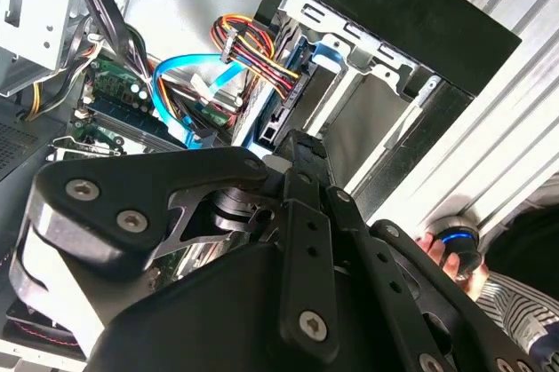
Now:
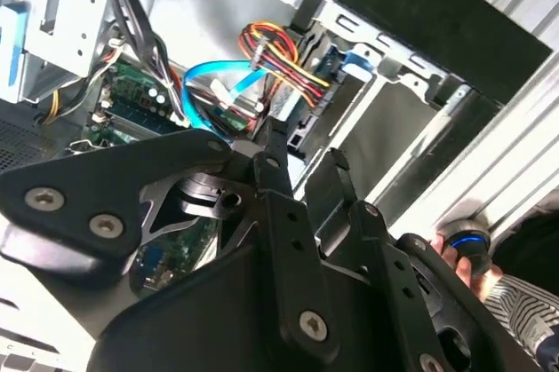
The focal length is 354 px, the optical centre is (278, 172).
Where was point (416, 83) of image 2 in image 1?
[387, 75]
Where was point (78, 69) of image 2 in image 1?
[47, 62]
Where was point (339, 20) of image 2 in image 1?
[304, 10]
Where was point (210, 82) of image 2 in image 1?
[190, 76]
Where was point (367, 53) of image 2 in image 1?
[336, 44]
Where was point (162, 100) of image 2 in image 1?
[144, 96]
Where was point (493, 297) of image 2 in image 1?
[487, 296]
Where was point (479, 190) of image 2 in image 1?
[467, 186]
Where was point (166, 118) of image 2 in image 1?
[149, 114]
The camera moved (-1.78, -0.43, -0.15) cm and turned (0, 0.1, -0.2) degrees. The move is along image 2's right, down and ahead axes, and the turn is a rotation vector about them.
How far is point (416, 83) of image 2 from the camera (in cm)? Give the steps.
Same point in image 1: (387, 75)
Lens distortion: small
Without the rotation = (387, 75) rotated by (0, -0.1, 0.2) degrees = (387, 75)
Parallax in x = 387 - 416 = -29 px
Pixels from centre = 387 - 278 = 109 px
Depth = (focal length * move right - pixels from centre * move ahead) / parallax = (354 * (-1.78) - 109 * (-0.15)) / (-29) = (-630.12 - (-16.35)) / (-29) = -613.77 / (-29) = 21.2 cm
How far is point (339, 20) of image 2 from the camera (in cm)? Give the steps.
Same point in image 1: (304, 10)
Lens distortion: small
Without the rotation = (304, 10) rotated by (0, -0.1, 0.2) degrees = (304, 10)
Parallax in x = 304 - 339 = -35 px
Pixels from centre = 304 - 278 = 26 px
Depth = (focal length * move right - pixels from centre * move ahead) / parallax = (354 * (-1.78) - 26 * (-0.15)) / (-35) = (-630.12 - (-3.9)) / (-35) = -626.22 / (-35) = 17.9 cm
